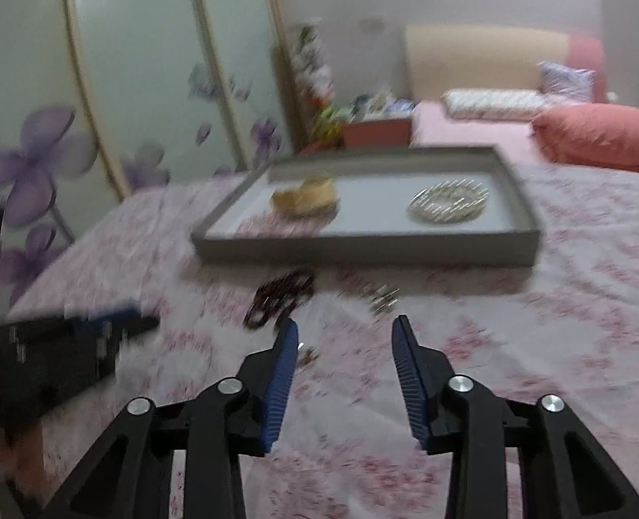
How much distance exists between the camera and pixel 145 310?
284 millimetres

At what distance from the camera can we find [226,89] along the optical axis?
57.14 inches

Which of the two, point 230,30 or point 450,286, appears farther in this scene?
point 230,30

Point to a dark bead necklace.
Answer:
(278, 301)

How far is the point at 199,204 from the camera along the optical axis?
1.572 feet

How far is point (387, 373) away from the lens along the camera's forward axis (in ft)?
0.592

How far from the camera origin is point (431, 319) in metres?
0.204

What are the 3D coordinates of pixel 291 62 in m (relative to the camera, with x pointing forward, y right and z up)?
(1.912, -0.226, 1.389)

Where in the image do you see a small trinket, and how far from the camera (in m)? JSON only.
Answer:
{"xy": [307, 357], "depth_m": 0.204}

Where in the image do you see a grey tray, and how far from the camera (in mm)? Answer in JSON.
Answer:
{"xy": [362, 250], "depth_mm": 252}

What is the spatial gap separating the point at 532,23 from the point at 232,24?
198.3 cm

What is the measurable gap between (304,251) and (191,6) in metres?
1.658

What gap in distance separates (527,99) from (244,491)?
6.877 ft

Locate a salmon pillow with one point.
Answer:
(611, 135)

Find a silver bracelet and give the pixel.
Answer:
(448, 204)

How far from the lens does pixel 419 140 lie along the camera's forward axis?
1380 millimetres

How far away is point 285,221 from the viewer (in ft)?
1.107

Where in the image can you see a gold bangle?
[306, 196]

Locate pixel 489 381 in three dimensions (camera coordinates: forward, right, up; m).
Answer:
(0.155, 0.098, -0.073)

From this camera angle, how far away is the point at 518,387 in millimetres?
144

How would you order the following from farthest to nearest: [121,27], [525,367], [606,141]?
[121,27] > [606,141] > [525,367]

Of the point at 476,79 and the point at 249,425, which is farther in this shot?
the point at 476,79

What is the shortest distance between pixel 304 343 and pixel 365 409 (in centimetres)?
6.8
